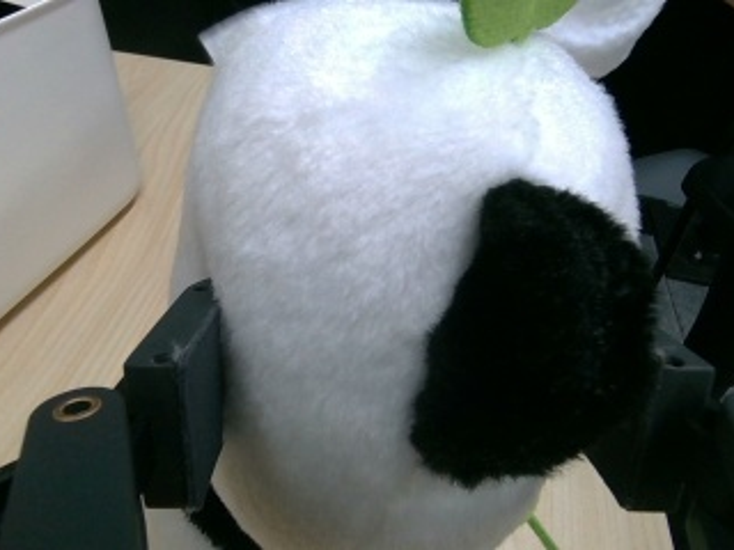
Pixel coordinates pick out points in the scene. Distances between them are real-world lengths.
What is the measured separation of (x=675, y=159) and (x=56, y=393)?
150.8cm

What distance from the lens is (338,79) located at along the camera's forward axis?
0.270 ft

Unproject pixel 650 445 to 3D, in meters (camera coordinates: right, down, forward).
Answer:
(0.042, 0.025, 0.075)

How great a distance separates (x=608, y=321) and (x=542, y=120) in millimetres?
34

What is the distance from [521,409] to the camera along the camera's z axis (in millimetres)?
68

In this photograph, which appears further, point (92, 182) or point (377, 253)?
point (92, 182)

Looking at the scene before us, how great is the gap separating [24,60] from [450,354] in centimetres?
25.7

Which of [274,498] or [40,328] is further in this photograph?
[40,328]

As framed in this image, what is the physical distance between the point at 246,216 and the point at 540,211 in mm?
45

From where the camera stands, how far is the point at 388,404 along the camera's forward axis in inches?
3.06

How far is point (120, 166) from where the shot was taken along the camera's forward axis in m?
0.319

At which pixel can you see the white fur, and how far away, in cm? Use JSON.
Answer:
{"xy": [365, 230], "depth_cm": 7.5}

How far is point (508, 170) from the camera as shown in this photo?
0.246ft

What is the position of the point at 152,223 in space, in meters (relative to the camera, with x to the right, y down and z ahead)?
(-0.149, -0.036, 0.340)

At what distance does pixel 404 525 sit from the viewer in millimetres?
83

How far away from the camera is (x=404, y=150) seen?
7.7 cm

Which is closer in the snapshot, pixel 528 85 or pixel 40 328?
pixel 528 85

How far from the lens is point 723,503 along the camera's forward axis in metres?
0.064
